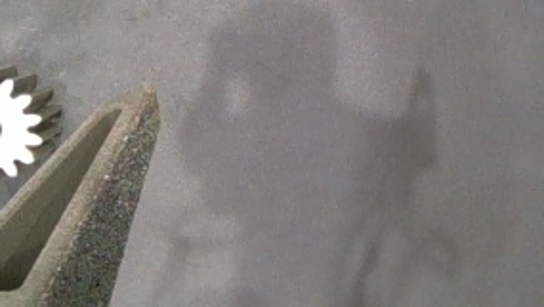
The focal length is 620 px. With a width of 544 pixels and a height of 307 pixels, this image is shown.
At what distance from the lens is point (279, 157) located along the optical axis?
32.7cm

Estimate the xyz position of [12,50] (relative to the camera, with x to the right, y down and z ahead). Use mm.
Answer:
(-125, -51, 314)

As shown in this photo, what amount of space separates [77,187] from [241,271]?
0.814 ft

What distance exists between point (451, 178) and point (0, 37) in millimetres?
239

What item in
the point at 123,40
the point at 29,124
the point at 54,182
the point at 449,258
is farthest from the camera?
the point at 449,258

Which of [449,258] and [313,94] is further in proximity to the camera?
[449,258]

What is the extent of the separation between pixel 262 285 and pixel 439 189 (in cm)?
11.0

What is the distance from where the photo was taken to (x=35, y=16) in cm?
31.0

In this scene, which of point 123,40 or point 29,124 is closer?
point 29,124

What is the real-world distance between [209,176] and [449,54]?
0.14 m

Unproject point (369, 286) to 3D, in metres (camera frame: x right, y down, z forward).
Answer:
(0.055, 0.074, 0.344)

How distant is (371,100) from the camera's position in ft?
1.05

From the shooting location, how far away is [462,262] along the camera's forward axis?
0.34 meters

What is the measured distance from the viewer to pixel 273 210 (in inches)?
13.14

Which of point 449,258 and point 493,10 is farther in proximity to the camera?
point 449,258

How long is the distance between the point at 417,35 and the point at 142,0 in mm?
138

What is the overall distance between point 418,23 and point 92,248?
25.1 cm

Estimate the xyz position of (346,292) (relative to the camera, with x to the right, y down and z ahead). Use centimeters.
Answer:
(4.2, 7.7, 34.5)

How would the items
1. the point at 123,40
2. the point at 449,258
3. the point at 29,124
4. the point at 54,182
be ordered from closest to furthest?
the point at 54,182 → the point at 29,124 → the point at 123,40 → the point at 449,258

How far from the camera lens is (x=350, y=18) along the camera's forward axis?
310mm

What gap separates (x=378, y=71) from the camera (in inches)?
12.47

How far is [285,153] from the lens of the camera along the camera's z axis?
32.7 centimetres

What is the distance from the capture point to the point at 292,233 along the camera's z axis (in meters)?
0.34
